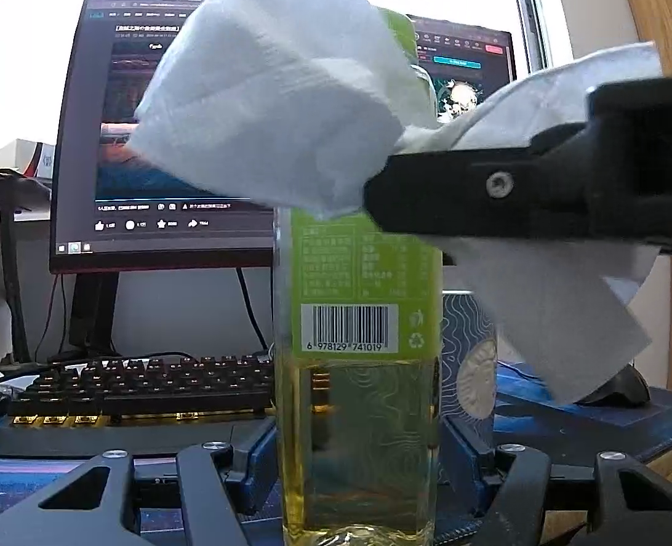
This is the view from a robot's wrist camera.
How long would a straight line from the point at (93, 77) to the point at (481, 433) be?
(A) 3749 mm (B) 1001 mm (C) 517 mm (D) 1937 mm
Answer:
C
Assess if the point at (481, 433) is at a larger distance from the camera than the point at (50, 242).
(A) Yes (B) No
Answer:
B
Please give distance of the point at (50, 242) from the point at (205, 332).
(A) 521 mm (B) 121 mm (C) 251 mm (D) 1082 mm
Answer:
C
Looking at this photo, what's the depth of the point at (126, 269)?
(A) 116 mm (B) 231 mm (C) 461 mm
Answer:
C
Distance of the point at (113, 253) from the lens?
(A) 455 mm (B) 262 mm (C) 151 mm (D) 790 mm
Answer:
A
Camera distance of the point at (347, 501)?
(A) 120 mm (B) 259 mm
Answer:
A
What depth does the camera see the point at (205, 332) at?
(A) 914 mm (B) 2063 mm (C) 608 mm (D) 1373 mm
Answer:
C
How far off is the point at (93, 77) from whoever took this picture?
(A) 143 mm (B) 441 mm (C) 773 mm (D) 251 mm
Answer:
B
